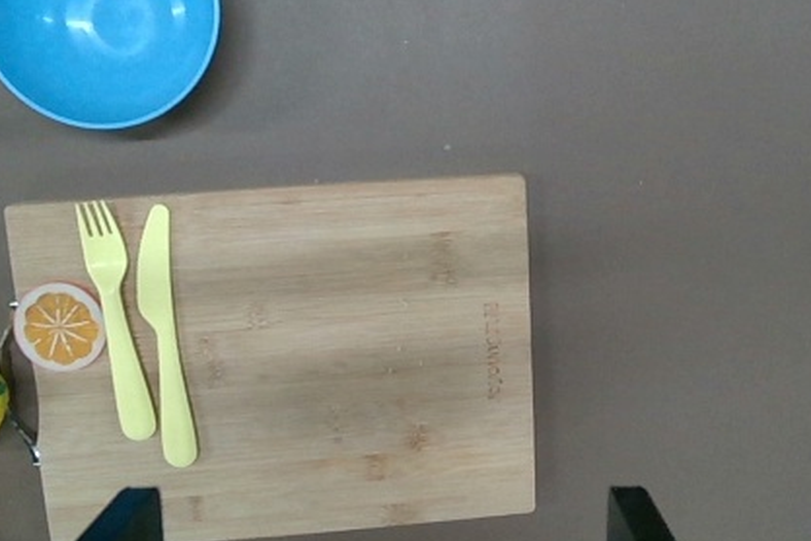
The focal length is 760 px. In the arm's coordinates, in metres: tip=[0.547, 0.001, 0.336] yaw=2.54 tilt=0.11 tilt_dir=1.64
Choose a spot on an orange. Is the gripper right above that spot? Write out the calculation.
Orange: pixel (59, 322)
Where the gripper would land: (382, 226)
Gap right in the image ≈ -0.205 m
Gap up in the image ≈ -0.053 m
Image right, in the arm's axes = (cos(yaw), sin(yaw)) = (cos(2.54), sin(2.54)) = (-0.824, 0.566)
Image up, in the arm's axes = (-sin(yaw), cos(yaw)) = (-0.566, -0.824)
Move = gap right * image right + gap up * image up = -0.205 * (-0.824, 0.566) + (-0.053) * (-0.566, -0.824) = (0.199, -0.072) m
Goal = tip + move = (0.547, 0.001) + (0.199, -0.072) = (0.746, -0.071) m
Length of the move = sqrt(0.199^2 + (-0.072)^2) = 0.212 m
Lined up (within 0.02 m)? 0.212 >= 0.02, so no
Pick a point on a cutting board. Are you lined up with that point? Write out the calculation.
Cutting board: pixel (356, 316)
Where the gripper would land: (382, 226)
Gap right in the image ≈ -0.018 m
Gap up in the image ≈ -0.060 m
Image right, in the arm's axes = (cos(yaw), sin(yaw)) = (cos(2.54), sin(2.54)) = (-0.824, 0.566)
Image up, in the arm's axes = (-sin(yaw), cos(yaw)) = (-0.566, -0.824)
Move = gap right * image right + gap up * image up = -0.018 * (-0.824, 0.566) + (-0.060) * (-0.566, -0.824) = (0.049, 0.039) m
Goal = tip + move = (0.547, 0.001) + (0.049, 0.039) = (0.596, 0.040) m
Length of the move = sqrt(0.049^2 + 0.039^2) = 0.063 m
Lined up (within 0.02 m)? 0.063 >= 0.02, so no
